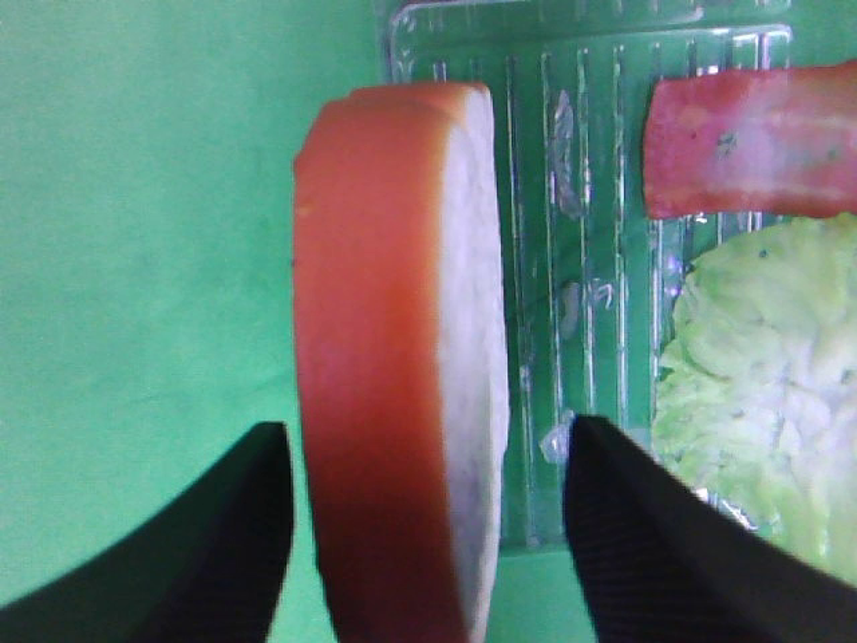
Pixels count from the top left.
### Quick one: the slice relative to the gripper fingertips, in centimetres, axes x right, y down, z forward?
-0.3, -2.3, -4.3

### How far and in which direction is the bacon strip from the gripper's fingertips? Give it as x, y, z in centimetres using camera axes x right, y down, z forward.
10.2, -7.9, 8.8

